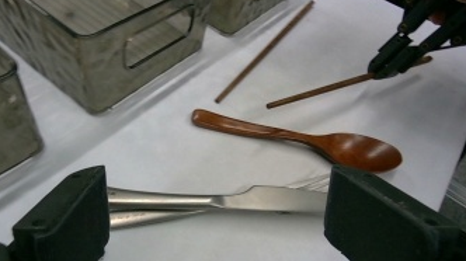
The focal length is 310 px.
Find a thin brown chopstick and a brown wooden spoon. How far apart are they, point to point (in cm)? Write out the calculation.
Thin brown chopstick: at (306, 9), depth ≈ 40.8 cm
Brown wooden spoon: at (358, 150), depth ≈ 25.8 cm
Gap across the image ≈ 19.7 cm
Depth gap = 40.8 − 25.8 = 15.0 cm
Distance = √(gap across the image² + depth gap²) = √(19.7² + 15.0²) = 24.8 cm
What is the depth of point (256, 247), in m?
0.215
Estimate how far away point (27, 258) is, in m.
0.065
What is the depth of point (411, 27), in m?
0.267
